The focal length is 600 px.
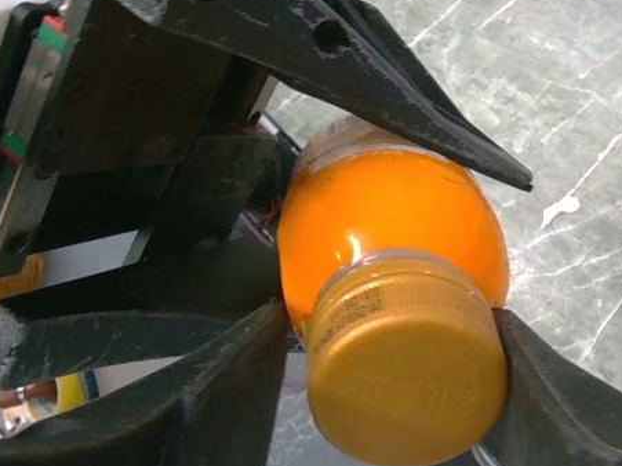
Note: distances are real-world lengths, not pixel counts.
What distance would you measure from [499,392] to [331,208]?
0.192 ft

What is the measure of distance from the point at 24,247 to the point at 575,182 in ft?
1.24

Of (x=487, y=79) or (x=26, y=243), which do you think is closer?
(x=26, y=243)

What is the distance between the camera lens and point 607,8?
1.310 feet

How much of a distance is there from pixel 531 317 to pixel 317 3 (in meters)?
0.38

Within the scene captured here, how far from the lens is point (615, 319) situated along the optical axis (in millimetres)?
403

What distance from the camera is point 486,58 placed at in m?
0.46

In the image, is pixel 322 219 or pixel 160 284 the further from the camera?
pixel 160 284

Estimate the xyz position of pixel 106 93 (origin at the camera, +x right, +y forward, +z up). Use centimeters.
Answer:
(-4.1, 13.2, 2.9)

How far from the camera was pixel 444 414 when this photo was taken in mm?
111

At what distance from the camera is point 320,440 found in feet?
1.92

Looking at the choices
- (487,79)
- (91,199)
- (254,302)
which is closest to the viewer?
(91,199)

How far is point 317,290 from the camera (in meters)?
0.14

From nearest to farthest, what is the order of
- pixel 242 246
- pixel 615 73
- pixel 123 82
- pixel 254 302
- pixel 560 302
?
pixel 123 82 < pixel 254 302 < pixel 242 246 < pixel 615 73 < pixel 560 302

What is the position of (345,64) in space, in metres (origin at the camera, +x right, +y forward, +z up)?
(0.008, 0.141, 0.039)

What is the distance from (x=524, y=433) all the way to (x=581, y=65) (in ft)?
1.28

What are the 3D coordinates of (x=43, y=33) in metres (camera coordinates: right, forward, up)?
(-0.050, 0.122, 0.038)

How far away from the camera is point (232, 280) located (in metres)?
0.19

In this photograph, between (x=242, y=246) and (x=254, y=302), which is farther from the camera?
(x=242, y=246)

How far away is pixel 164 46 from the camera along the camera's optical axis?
137 mm

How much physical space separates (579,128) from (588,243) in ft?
0.28

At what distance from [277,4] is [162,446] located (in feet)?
0.29

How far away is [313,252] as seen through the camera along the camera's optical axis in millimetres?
143
